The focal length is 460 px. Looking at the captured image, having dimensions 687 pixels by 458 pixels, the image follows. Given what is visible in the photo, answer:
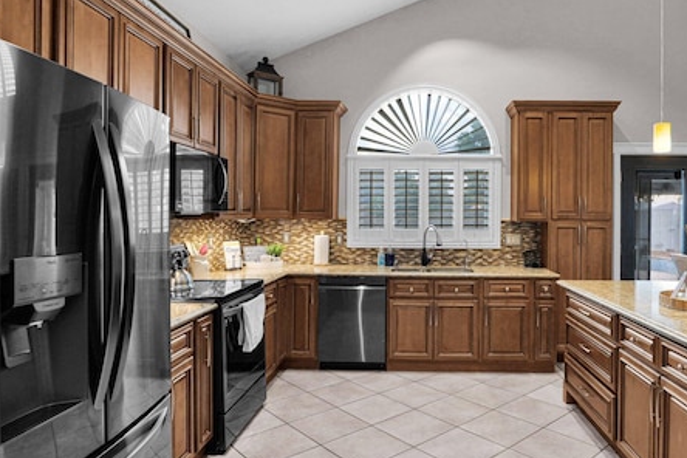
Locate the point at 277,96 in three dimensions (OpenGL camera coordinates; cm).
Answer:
(-64, 133, -477)

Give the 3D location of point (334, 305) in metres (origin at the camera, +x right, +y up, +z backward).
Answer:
(-0.06, -0.73, -4.43)

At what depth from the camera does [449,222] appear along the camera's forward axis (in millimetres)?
4855

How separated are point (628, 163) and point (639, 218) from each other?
61 centimetres

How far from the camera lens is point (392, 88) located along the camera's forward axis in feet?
16.6

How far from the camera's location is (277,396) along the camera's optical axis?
12.6 feet

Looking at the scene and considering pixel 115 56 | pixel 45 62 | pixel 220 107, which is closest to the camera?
pixel 45 62

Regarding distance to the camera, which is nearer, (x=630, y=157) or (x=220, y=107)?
(x=220, y=107)

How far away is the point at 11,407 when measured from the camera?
1.17 metres

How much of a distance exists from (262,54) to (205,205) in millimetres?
2324

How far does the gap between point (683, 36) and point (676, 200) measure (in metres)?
1.80

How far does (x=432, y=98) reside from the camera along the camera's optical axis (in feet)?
16.5

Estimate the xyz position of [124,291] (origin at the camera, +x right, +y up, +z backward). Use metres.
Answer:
(-0.65, -0.19, -1.49)

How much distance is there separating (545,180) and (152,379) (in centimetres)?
395

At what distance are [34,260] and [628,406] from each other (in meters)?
2.78

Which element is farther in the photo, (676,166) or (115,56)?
(676,166)

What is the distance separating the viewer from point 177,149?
315cm

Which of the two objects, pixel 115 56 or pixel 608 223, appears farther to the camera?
pixel 608 223

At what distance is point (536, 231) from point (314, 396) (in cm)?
287

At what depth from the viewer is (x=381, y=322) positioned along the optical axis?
4376 mm

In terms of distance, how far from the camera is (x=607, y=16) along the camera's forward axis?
472 cm

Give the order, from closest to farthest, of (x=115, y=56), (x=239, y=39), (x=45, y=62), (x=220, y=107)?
(x=45, y=62) < (x=115, y=56) < (x=220, y=107) < (x=239, y=39)

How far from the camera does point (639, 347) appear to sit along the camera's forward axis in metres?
2.28
